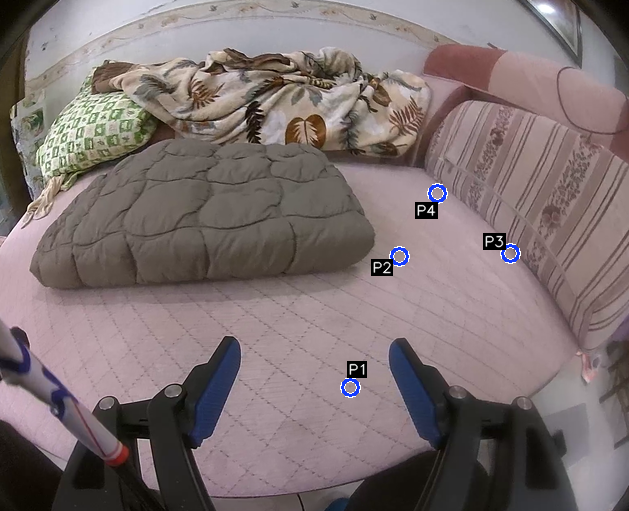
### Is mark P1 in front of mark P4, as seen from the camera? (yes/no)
yes

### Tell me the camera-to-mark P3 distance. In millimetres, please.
approx. 429 mm

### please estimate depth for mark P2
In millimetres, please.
approx. 374 mm

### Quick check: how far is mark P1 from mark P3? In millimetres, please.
approx. 472 mm

